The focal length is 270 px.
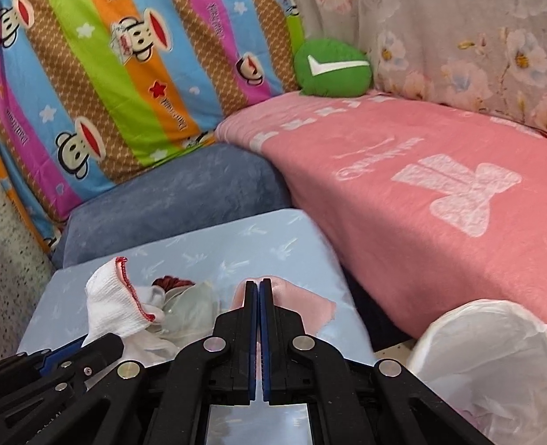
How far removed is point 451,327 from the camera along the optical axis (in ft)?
0.902

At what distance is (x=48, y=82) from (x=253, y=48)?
2.668 ft

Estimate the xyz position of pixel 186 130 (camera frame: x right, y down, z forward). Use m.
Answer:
(-0.338, -0.363, 0.996)

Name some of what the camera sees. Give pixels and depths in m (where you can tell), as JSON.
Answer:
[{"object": "round white-lined bin", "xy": [491, 374]}, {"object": "pink blanket", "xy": [434, 201], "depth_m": 0.399}]

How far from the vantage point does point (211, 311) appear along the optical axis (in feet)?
1.119

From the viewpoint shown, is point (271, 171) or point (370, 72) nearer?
point (271, 171)

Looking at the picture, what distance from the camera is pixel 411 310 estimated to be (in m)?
0.432

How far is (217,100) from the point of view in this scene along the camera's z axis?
1.001 m

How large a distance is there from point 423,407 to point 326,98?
1.214 m

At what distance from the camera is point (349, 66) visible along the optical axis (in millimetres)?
1031

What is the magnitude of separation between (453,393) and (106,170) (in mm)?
1178

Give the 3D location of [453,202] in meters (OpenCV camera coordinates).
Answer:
(0.305, -0.034, 0.391)

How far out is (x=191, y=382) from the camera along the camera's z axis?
0.201 feet

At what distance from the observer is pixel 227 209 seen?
0.779 m

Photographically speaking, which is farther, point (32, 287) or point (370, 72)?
point (370, 72)

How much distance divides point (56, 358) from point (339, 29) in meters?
1.382

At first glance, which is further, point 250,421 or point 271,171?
point 271,171

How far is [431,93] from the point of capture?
85.9 centimetres
